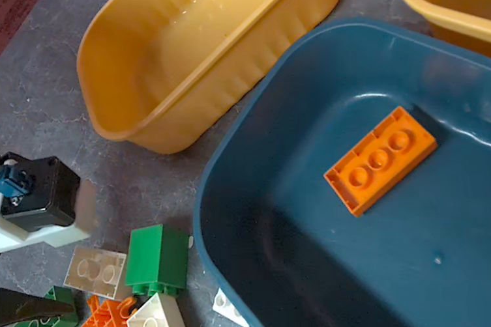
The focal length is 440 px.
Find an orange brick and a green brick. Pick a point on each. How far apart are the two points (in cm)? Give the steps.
Orange brick: at (393, 149), depth ≈ 27.1 cm
Green brick: at (158, 244), depth ≈ 31.7 cm
Offset across the image ≈ 16.8 cm
Depth offset = 31.7 - 27.1 = 4.6 cm
Straight-line distance = √(offset across the image² + depth offset²) = √(16.8² + 4.6²) = 17.4 cm
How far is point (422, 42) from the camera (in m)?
0.23
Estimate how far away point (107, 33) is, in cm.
43.1
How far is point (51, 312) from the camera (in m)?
0.32
